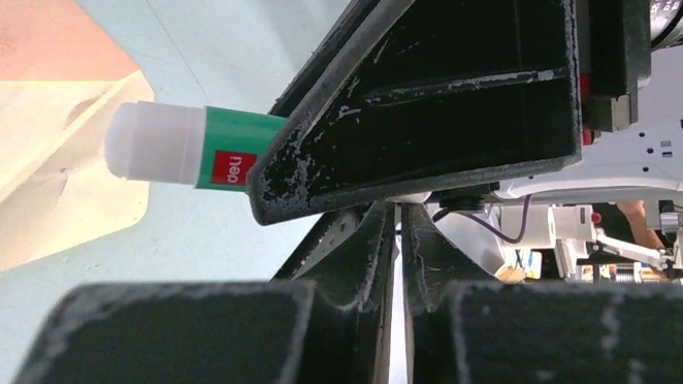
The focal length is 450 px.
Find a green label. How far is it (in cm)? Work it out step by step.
Position in the image: (239, 131)
Edge pixels: (235, 190), (245, 112)
Size in the image = sqrt((245 - 235)^2 + (190 - 112)^2) = 79 px
True size: about 1.8 cm
Distance = focal length * true size / size in the image = 450 * 1.8 / 79 = 10.3 cm
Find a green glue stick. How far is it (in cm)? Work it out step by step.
Position in the image: (182, 145)
Edge pixels: (188, 184), (197, 108)
Size in the image = sqrt((197 - 188)^2 + (184 - 108)^2) = 77 px
True size: about 1.7 cm
Distance = focal length * true size / size in the image = 450 * 1.7 / 77 = 9.9 cm
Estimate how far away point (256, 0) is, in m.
0.416
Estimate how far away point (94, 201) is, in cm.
27.2
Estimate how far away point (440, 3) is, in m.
0.106
